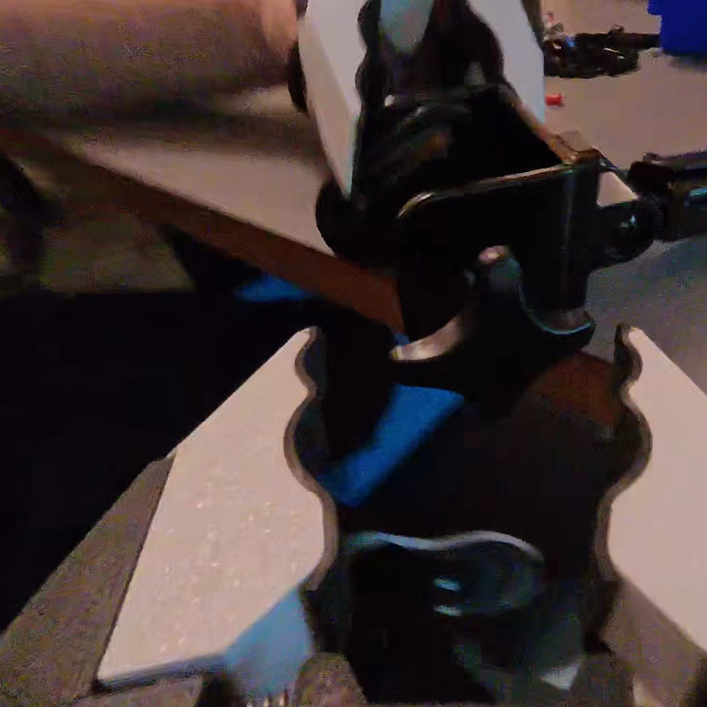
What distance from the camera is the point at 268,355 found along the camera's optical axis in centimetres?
48.7

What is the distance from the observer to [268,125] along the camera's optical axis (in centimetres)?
37.4

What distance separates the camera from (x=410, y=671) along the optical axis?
527 mm

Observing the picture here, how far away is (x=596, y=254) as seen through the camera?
0.172m

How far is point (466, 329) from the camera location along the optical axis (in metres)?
0.135

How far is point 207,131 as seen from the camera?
37.8 cm

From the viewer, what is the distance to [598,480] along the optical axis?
939 millimetres

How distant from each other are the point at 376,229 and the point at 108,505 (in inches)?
9.88

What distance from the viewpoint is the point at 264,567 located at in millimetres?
73

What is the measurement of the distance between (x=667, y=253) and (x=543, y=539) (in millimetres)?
793

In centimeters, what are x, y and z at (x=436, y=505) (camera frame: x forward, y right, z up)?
(97.3, 15.9, -28.1)

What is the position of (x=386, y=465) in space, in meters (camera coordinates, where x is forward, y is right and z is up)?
(1.034, 0.073, -0.216)

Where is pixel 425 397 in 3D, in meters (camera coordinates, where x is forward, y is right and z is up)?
(1.063, 0.152, -0.088)

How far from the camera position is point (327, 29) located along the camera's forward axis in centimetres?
20.4
